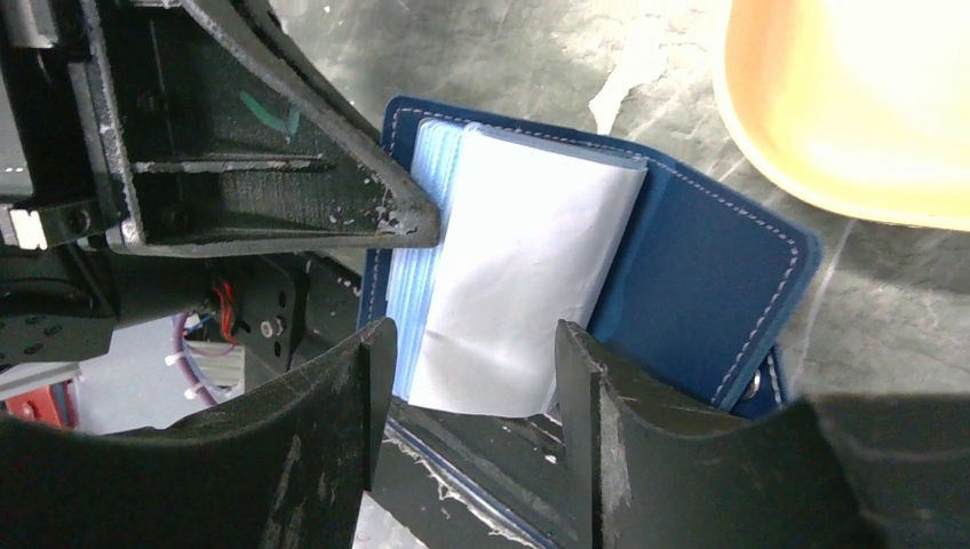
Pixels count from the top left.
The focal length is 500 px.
- gripper-closest of the small dark blue folding wallet and the tan oval dish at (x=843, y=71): The small dark blue folding wallet.
